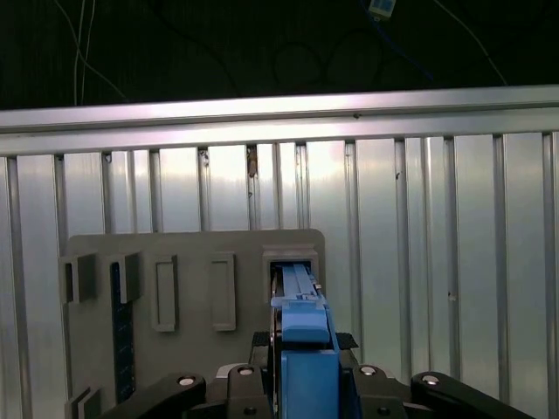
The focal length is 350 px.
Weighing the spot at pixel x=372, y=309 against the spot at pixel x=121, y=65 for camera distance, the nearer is the spot at pixel x=372, y=309.
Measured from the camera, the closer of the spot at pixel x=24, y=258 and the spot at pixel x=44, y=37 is the spot at pixel x=24, y=258.
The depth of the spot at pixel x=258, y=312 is 27 cm.
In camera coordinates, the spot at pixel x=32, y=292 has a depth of 29 cm.
